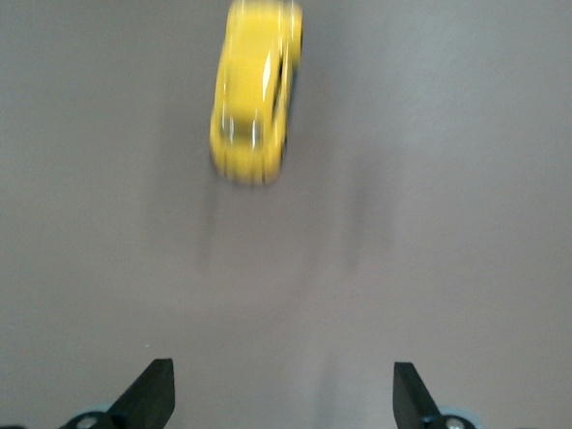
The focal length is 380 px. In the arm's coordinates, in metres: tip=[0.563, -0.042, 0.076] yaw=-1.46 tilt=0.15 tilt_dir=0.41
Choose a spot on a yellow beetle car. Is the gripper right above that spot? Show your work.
Yellow beetle car: pixel (261, 53)
Going straight down, the gripper lands at: (298, 330)
Error right in the picture ≈ -0.014 m
Error up in the picture ≈ 0.154 m
Picture right, in the arm's axes = (cos(yaw), sin(yaw)) = (cos(-1.46), sin(-1.46)) = (0.111, -0.994)
Picture up, in the arm's axes = (-sin(yaw), cos(yaw)) = (0.994, 0.111)
Move = error right × picture right + error up × picture up = -0.014 × (0.111, -0.994) + 0.154 × (0.994, 0.111) = (0.152, 0.031) m
Goal = tip + move = (0.563, -0.042) + (0.152, 0.031) = (0.715, -0.011) m
Length of the move = √(0.152² + 0.031²) = 0.155 m
Lined up (within 0.02 m)? 0.155 ≥ 0.02, so no
